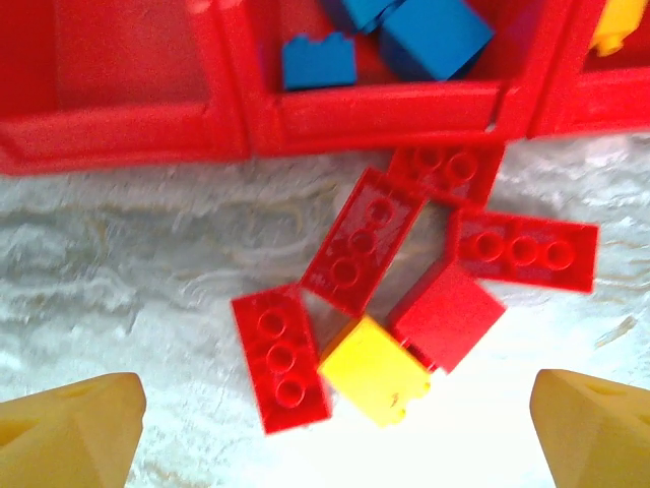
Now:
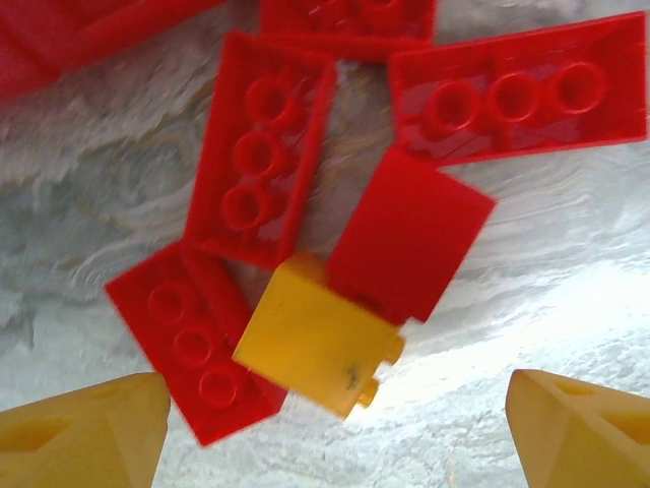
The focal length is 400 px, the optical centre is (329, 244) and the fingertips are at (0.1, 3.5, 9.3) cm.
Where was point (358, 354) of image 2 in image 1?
[402, 386]
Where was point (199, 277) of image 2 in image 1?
[302, 310]
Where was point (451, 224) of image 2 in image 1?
[478, 315]
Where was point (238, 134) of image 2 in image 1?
[355, 227]
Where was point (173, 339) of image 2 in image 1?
[268, 349]
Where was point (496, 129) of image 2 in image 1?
[505, 264]
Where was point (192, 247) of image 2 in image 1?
[301, 289]
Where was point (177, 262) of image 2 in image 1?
[286, 297]
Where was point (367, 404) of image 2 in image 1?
[397, 422]
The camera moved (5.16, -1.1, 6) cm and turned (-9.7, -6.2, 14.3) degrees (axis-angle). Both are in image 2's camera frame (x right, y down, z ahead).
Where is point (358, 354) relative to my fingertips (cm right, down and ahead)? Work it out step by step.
Match in image 1: (402, 386)
Lens distortion: small
With the camera's turn undone = (402, 386) rotated by (9.7, 6.2, -14.3) degrees = (468, 290)
Shift in x = 468 - 358 = 110 px
Pixels from centre = 468 - 329 = 139 px
Depth = (focal length * move right - pixels from centre * move ahead) / shift = (400 * 5.16 - 139 * 6) / 110 = (2064 - 834) / 110 = 1230 / 110 = 11.2 cm
Right of the camera = (x - centre x) * depth / focal length = (358 - 329) * 11.2 / 400 = 0.8 cm
Down from the camera = (y - centre y) * depth / focal length = (354 - 244) * 11.2 / 400 = 3.1 cm
Offset = (right, down, depth) - fingertips = (0.8, 3.1, 11.2) - (0.1, 3.5, 9.3) = (0.7, -0.4, 1.9) cm
Would the fingertips close on that exact spot? no
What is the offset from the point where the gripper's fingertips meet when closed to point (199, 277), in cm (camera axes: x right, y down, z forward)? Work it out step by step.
Match in image 1: (302, 310)
Lens distortion: small
With the camera's turn undone = (302, 310) rotated by (9.7, 6.2, -14.3) degrees = (354, 242)
Shift in x = 354 - 199 = 155 px
Pixels from centre = 354 - 329 = 25 px
Depth = (focal length * move right - pixels from centre * move ahead) / shift = (400 * 5.16 - 25 * 6) / 155 = (2064 - 150) / 155 = 1914 / 155 = 12.3 cm
Right of the camera = (x - centre x) * depth / focal length = (199 - 329) * 12.3 / 400 = -4.0 cm
Down from the camera = (y - centre y) * depth / focal length = (277 - 244) * 12.3 / 400 = 1.0 cm
Offset = (right, down, depth) - fingertips = (-4.0, 1.0, 12.3) - (0.1, 3.5, 9.3) = (-4.1, -2.5, 3.0) cm
Would the fingertips close on that exact spot? no
